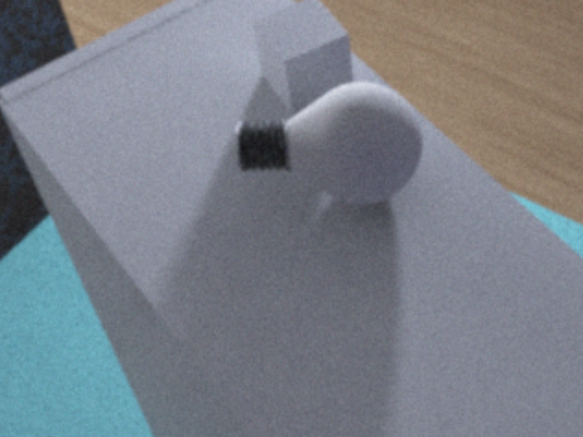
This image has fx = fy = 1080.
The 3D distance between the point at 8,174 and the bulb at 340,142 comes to 51 inches.
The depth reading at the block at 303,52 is 22 inches.
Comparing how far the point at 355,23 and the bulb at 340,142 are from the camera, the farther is the point at 355,23.
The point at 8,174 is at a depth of 68 inches.
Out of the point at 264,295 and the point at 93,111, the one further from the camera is the point at 93,111.
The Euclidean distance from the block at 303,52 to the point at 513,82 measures 83 inches.
